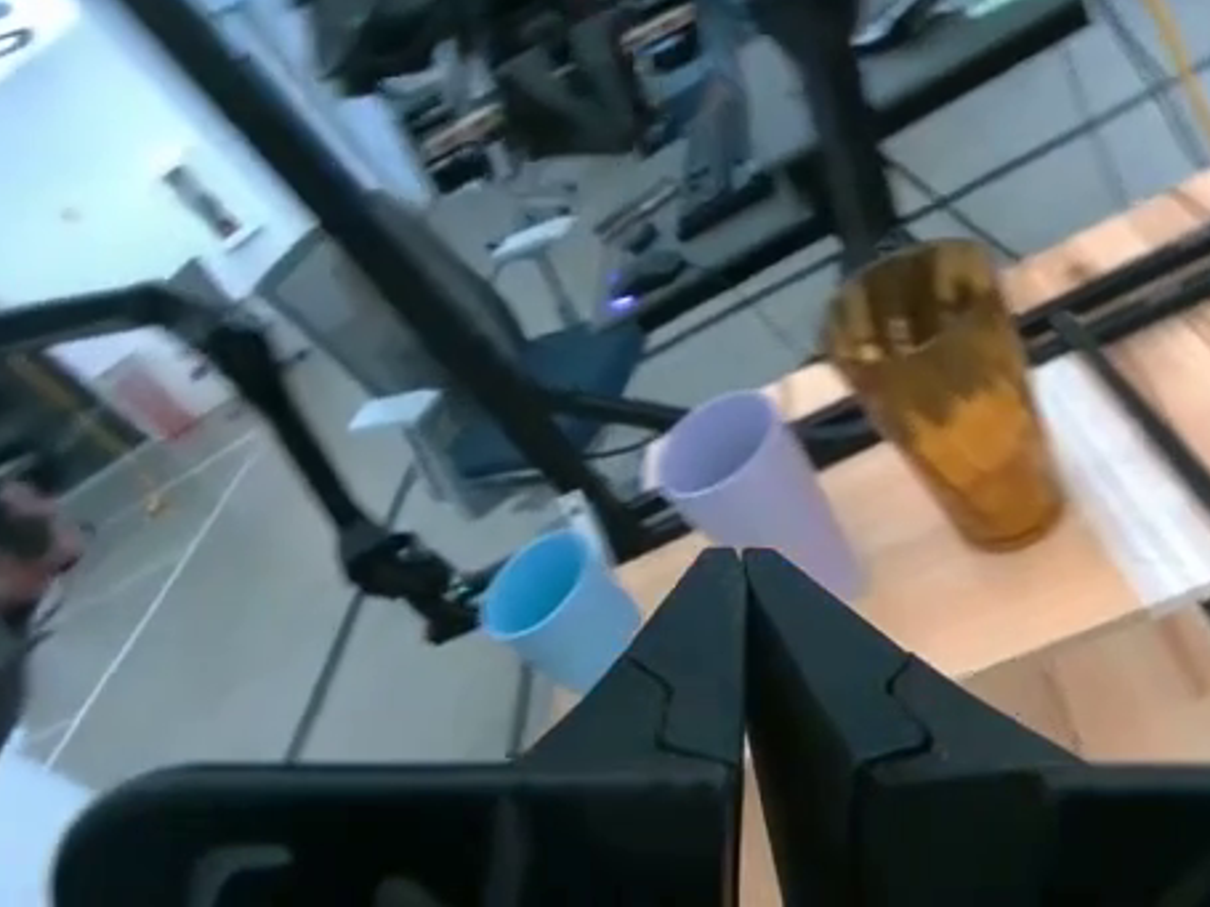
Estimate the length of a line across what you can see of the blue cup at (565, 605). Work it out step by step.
True size ≈ 7.0 cm
Endpoints: (523, 655), (603, 562)
Size in pixels = √((603 - 523)² + (655 - 562)²) = 123 px
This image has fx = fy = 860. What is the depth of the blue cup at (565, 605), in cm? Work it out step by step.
Depth = focal length × true size / size in pixels = 860 × 7.0 / 123 = 48.9 cm
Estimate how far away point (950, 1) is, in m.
1.084
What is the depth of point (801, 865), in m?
0.077
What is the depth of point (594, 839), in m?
0.035
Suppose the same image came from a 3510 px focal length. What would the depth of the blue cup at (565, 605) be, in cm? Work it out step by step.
Depth = focal length × true size / size in pixels = 3510 × 7.0 / 123 = 199.8 cm
